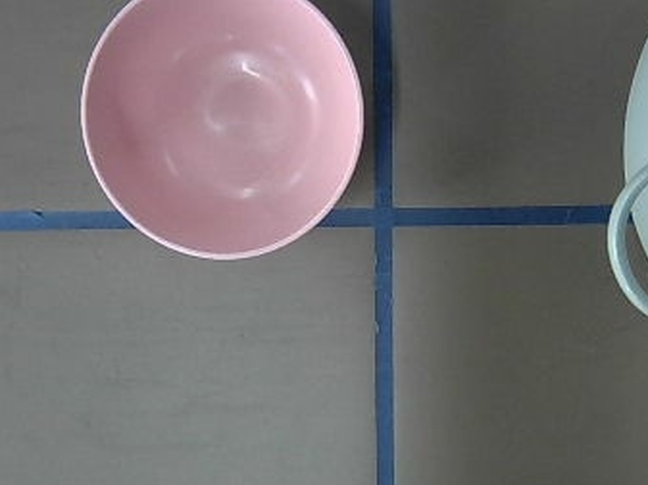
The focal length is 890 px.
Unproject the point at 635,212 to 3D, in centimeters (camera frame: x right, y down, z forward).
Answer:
(14.5, -1.4, 40.9)

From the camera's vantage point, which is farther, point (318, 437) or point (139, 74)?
point (318, 437)

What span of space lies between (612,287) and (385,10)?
189 mm

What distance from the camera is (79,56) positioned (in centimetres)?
48.9

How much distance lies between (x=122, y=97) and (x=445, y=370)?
0.220m

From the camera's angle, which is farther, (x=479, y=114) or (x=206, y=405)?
(x=206, y=405)

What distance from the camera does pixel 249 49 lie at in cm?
46.5

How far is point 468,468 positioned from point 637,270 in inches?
5.60

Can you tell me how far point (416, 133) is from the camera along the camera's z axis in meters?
0.473

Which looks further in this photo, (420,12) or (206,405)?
(206,405)

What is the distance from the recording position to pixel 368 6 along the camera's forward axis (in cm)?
47.0

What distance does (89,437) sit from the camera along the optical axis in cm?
50.8

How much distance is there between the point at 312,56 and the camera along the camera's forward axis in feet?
1.464

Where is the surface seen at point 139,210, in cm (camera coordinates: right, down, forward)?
(-8.9, -1.5, 43.9)

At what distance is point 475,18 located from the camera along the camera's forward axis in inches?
18.28

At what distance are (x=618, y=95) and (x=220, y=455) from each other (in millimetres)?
291

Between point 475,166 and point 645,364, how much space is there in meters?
0.141

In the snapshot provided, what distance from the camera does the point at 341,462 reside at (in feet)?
1.617

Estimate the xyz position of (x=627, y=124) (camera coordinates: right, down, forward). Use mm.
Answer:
(148, -58, 432)

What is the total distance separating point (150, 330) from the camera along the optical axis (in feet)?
1.635

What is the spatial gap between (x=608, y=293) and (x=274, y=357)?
0.185 m
